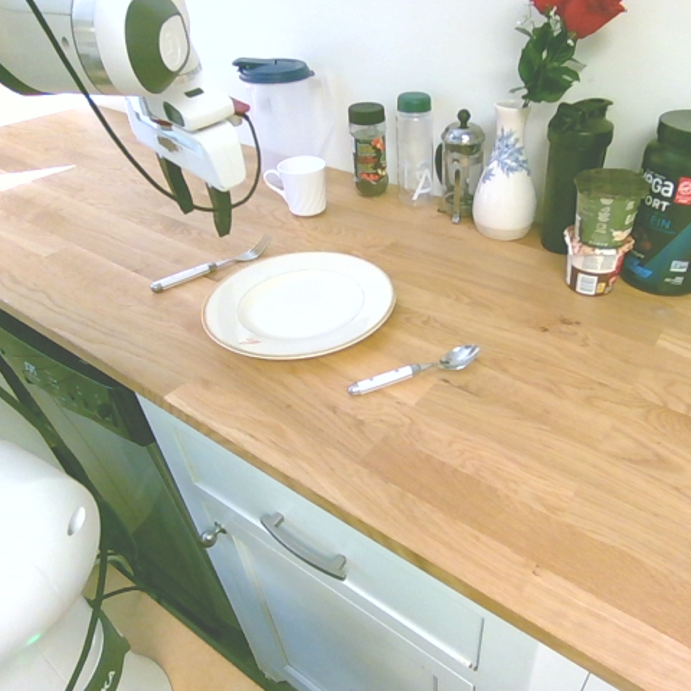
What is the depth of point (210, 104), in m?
0.642
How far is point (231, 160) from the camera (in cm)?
67.6
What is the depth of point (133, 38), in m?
0.519
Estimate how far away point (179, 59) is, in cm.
57.6
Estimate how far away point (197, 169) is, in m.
0.703
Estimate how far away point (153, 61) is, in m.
0.539
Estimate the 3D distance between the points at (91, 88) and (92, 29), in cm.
6.0
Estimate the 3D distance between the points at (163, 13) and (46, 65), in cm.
11.7
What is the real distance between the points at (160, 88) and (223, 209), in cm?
20.2
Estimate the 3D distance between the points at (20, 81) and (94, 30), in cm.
9.9
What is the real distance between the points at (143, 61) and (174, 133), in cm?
17.0
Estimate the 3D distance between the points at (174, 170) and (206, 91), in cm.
16.5
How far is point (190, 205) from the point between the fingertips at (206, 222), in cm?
4.1
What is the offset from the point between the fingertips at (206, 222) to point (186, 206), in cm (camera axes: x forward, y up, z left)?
0.7, 2.4, 3.2
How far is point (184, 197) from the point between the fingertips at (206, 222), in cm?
4.6
